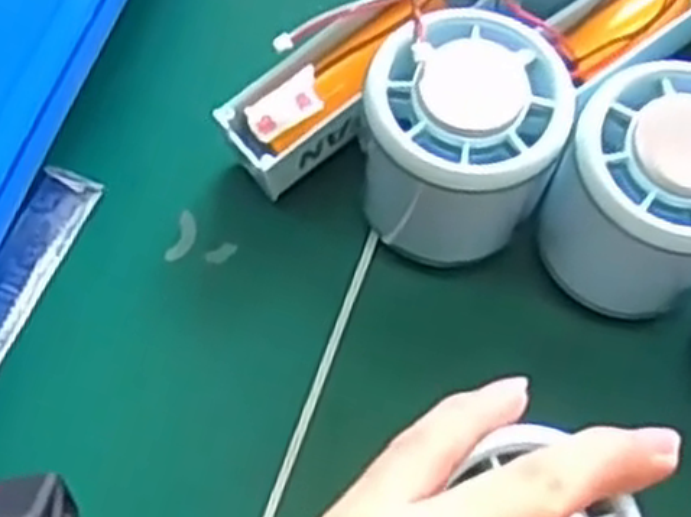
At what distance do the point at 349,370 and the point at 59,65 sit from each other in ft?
0.423

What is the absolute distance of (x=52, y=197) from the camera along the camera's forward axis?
351mm

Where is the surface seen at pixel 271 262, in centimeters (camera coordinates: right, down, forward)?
(-2.4, 0.1, 34.7)

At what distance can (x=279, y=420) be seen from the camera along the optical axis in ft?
1.076

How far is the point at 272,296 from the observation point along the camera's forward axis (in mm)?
343

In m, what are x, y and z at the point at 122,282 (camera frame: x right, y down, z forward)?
(-0.072, 0.008, 0.345)

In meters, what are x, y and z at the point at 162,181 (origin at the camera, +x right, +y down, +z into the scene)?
(-0.061, -0.026, 0.356)

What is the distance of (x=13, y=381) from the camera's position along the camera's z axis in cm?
33.2

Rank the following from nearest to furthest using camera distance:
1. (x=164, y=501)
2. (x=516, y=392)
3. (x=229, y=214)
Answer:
(x=516, y=392)
(x=164, y=501)
(x=229, y=214)

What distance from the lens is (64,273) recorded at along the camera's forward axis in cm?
34.5

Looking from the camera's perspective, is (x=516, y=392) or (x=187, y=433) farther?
(x=187, y=433)

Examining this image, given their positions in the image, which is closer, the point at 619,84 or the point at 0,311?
the point at 619,84

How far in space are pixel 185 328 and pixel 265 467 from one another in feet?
0.170

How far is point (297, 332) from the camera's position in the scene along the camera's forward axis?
33.9 centimetres

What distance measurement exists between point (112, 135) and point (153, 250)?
0.044 m

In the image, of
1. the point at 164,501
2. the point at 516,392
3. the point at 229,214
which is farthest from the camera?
the point at 229,214

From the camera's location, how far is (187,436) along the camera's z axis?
327mm

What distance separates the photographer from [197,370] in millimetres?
336

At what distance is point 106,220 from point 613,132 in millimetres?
162

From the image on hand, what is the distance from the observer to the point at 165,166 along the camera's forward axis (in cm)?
35.8

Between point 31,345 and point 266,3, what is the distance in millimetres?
149

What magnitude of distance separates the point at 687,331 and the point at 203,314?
0.498 feet

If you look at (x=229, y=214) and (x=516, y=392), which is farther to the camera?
(x=229, y=214)
